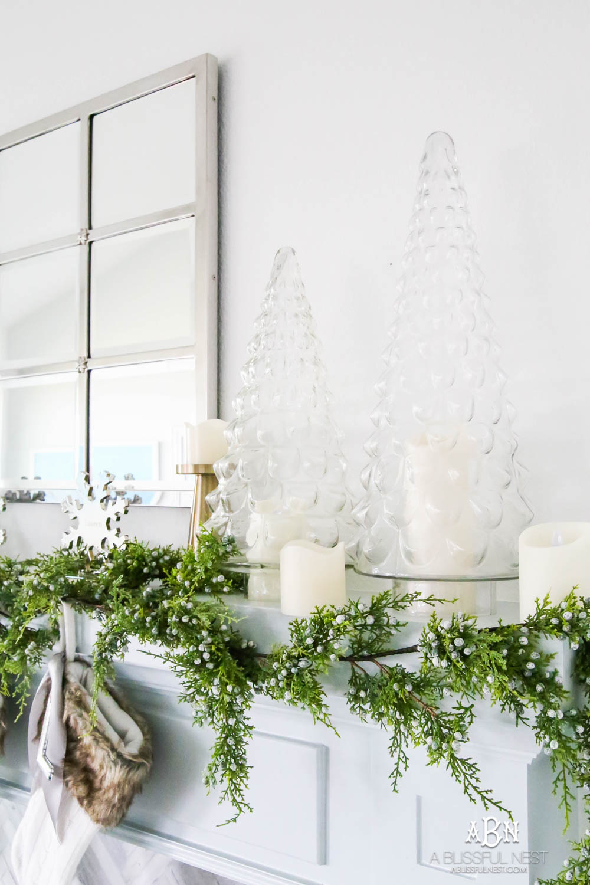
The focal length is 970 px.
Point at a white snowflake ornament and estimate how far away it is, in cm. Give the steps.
Pixel: (95, 517)
Edge pixels: (91, 557), (101, 474)
Size in pixels = √((101 − 91)² + (557 − 474)²) = 84 px
Actual size ≈ 12.3 cm
Depth = focal length × actual size / size in pixels = 970 × 12.3 / 84 = 142.0 cm
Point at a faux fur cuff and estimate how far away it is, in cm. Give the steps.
Pixel: (102, 757)
Edge pixels: (78, 681), (118, 821)
Size in pixels = √((118 − 78)² + (821 − 681)²) = 146 px
Actual size ≈ 19.9 cm
Depth = focal length × actual size / size in pixels = 970 × 19.9 / 146 = 132.2 cm
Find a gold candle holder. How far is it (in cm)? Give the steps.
Pixel: (198, 495)
Edge pixels: (196, 548), (200, 464)
Size in pixels = √((200 − 196)² + (548 − 464)²) = 84 px
Actual size ≈ 12.4 cm
Depth = focal length × actual size / size in pixels = 970 × 12.4 / 84 = 143.2 cm
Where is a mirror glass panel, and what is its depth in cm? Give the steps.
Pixel: (141, 425)
Edge pixels: (140, 364), (145, 502)
Size in pixels = √((145 − 140)² + (502 − 364)²) = 138 px
Actual size ≈ 22.8 cm
Depth = focal length × actual size / size in pixels = 970 × 22.8 / 138 = 160.3 cm
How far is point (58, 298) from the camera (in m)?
1.726
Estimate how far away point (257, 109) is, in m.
1.525
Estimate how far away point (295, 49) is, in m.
1.491
